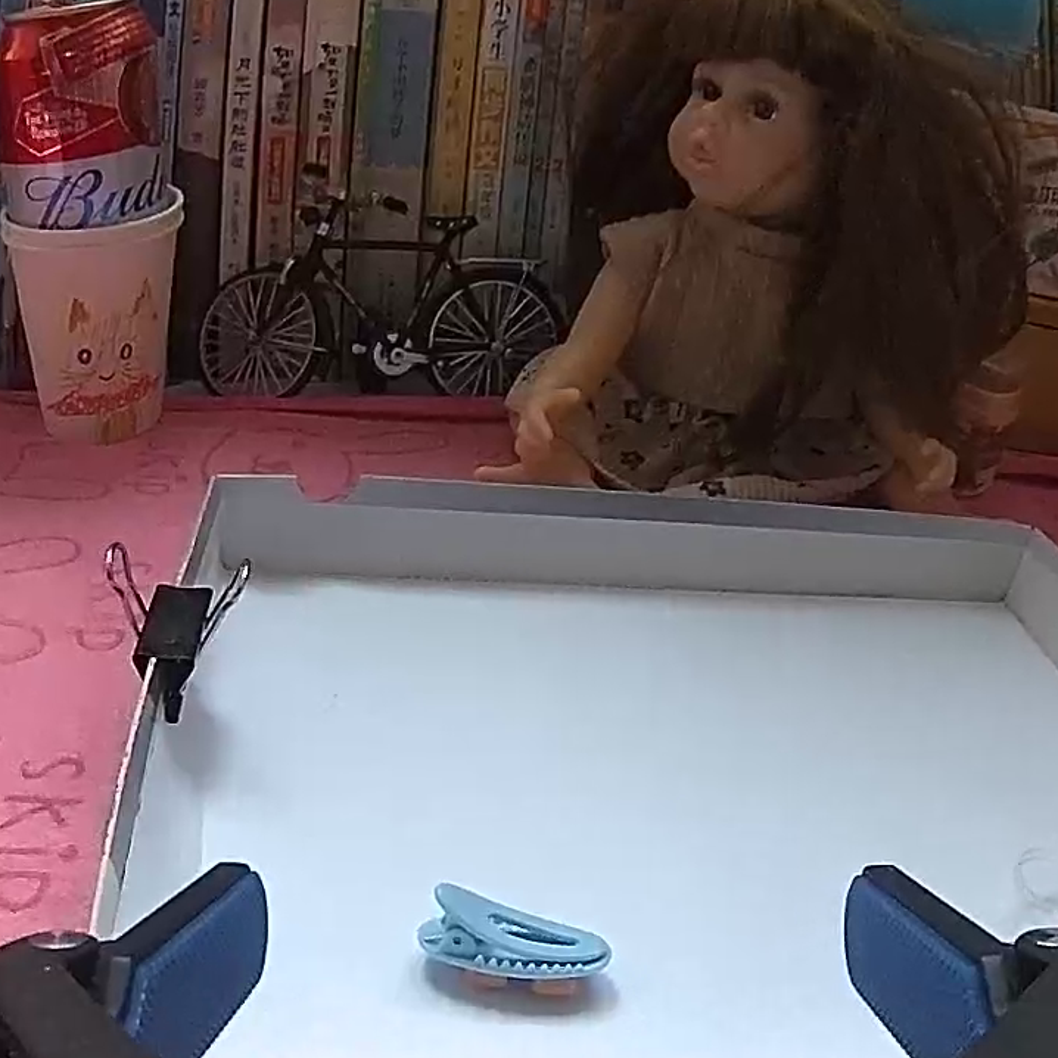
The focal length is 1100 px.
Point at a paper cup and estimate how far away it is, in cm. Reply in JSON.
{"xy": [92, 320], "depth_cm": 39.8}
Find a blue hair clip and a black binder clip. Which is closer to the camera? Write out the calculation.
Blue hair clip: at (513, 945), depth ≈ 21.9 cm
Black binder clip: at (168, 625), depth ≈ 26.1 cm
Comparison: 21.9 < 26.1
Closer to the camera: blue hair clip
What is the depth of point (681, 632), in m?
0.358
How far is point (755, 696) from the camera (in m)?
0.333
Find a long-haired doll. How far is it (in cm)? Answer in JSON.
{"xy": [766, 276], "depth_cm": 41.7}
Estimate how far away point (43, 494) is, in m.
0.390
